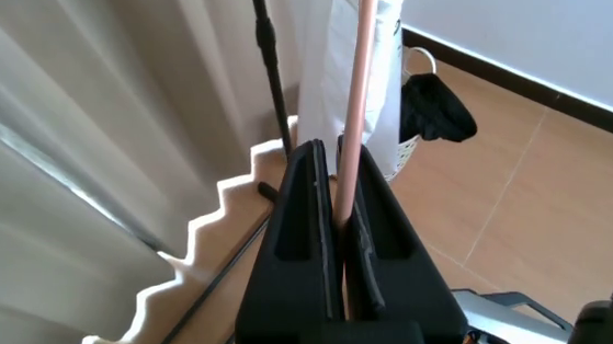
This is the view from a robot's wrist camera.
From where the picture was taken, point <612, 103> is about 1.27 meters away.
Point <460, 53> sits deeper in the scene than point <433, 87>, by 0.41 meters.
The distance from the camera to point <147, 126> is 0.82 meters.
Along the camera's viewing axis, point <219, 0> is 0.79 meters out.
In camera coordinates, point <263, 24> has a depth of 0.57 meters.
